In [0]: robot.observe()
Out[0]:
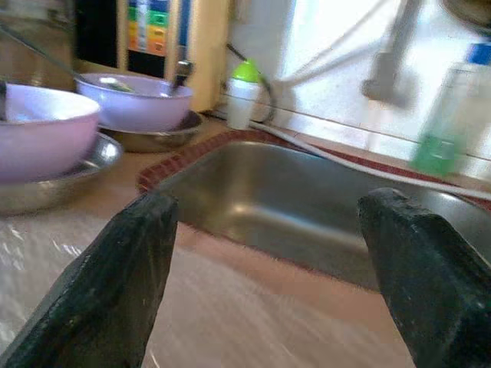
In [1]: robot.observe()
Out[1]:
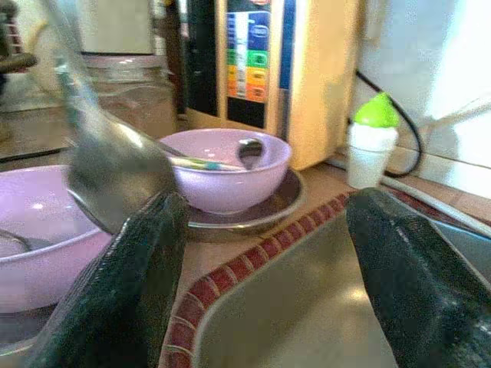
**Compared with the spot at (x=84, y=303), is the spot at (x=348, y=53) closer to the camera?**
nope

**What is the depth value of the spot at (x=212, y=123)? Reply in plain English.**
Its depth is about 17.9 in.

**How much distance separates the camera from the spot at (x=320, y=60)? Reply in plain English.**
Maybe 13.6 in.

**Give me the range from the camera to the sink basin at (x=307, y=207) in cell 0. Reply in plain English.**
The camera is 21.5 in from the sink basin at (x=307, y=207) in cell 0.

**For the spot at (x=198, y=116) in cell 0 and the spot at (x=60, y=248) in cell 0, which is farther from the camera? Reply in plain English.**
The spot at (x=198, y=116) in cell 0, it's more distant.

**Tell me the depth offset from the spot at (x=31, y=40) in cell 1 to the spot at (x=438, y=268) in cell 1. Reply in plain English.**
My estimate is -24.5 in.

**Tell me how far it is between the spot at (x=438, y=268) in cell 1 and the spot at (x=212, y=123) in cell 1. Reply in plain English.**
They're about 16.4 in apart.

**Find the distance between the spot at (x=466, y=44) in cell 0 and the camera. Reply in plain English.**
That's 19.0 in.

